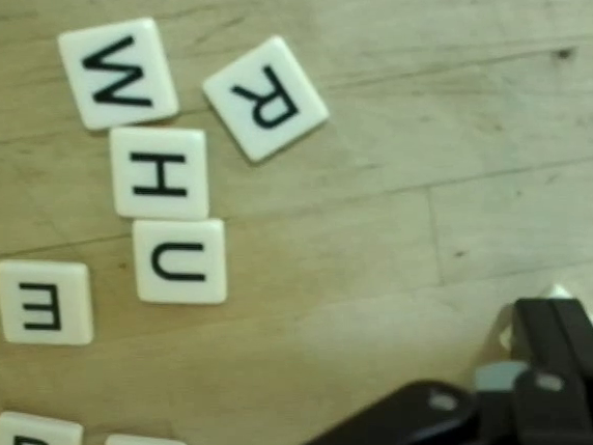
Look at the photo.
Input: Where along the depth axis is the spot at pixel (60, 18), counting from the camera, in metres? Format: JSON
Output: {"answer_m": 0.159}
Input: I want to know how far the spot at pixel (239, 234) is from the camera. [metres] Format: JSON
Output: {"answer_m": 0.168}
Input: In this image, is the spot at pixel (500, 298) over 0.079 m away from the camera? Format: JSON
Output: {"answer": true}
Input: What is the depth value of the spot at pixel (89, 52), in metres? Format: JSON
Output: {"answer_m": 0.156}
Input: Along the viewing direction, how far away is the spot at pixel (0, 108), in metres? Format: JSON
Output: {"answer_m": 0.165}
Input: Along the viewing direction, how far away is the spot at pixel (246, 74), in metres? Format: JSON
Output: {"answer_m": 0.154}
